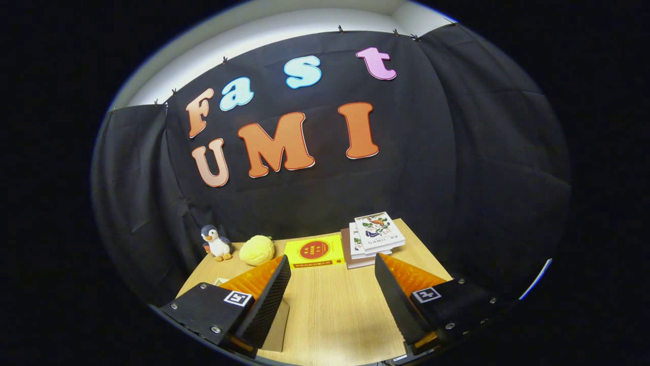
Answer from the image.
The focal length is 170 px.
In this image, the depth of the plush penguin at (217, 243) is roughly 25.8 inches.
From where the picture was taken, the spot at (469, 177) is about 25.8 inches away.
In this image, the depth of the yellow book at (314, 251) is roughly 25.1 inches.
The yellow soft toy at (257, 250) is at a depth of 23.7 inches.
Of the two, the spot at (403, 207) and the spot at (394, 257), the one nearest the camera is the spot at (394, 257).
Relative to the camera, the spot at (246, 257) sits at a depth of 22.7 inches.
Checking the spot at (313, 153) against the spot at (412, 279), the farther from the camera turns out to be the spot at (313, 153).
Measured in 3D, the distance from the spot at (245, 84) to the yellow book at (314, 251) is 39.8 inches.
